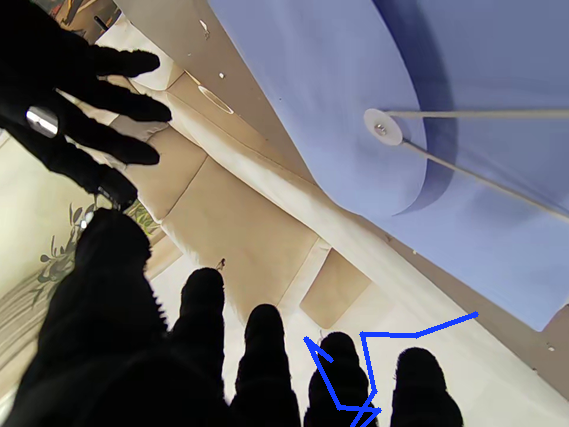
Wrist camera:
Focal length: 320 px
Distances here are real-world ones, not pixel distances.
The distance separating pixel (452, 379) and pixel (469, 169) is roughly 38.7 centimetres.
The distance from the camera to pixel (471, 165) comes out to 19.1 centimetres.
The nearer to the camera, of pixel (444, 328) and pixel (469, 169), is pixel (469, 169).
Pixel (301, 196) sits 64.9 centimetres from the camera.
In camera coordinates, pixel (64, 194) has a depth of 89.1 centimetres.
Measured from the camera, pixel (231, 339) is 57.2 centimetres away.
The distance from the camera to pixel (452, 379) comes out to 45.6 centimetres.
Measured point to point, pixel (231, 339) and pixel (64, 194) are 67.6 centimetres apart.
